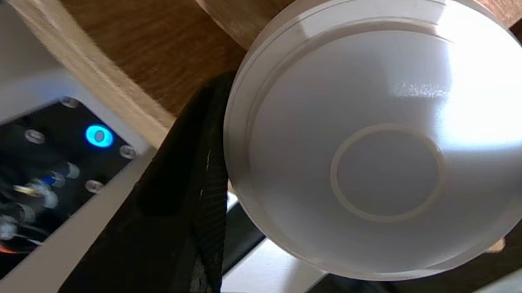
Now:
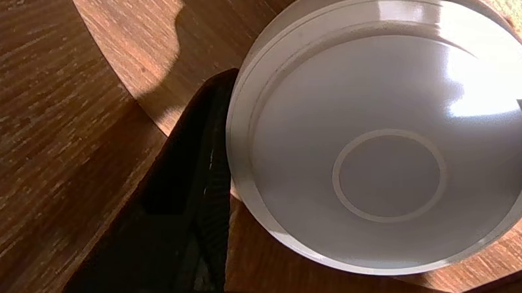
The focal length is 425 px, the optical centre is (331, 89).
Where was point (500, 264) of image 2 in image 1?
hidden
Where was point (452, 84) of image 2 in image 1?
moved
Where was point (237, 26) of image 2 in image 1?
out of view
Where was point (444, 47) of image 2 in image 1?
moved
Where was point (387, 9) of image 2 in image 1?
moved
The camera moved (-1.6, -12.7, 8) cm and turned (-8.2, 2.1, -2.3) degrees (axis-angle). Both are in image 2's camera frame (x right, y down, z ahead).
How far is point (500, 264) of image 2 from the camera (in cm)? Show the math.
In image 1: hidden, so can't triangulate
Estimated depth: about 19.3 cm
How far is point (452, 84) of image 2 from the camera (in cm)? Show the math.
In image 1: it moved, so can't triangulate
Estimated depth: about 8.3 cm
